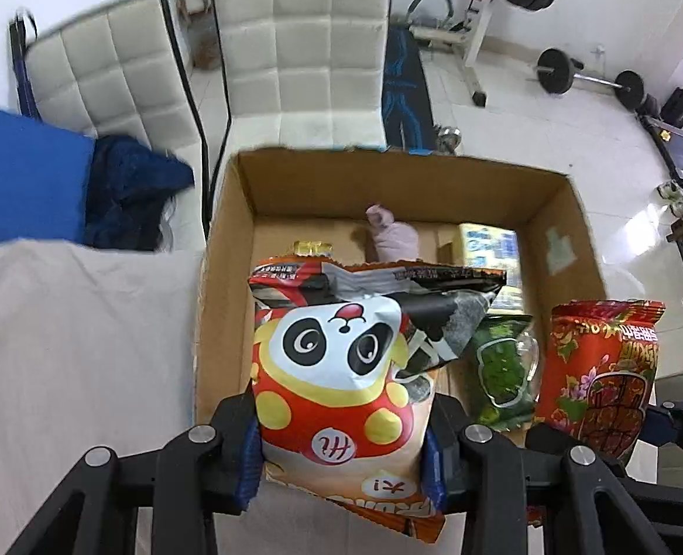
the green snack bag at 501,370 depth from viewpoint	29.0 cm
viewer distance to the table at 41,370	29.4 cm
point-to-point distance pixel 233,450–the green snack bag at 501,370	27.7 cm
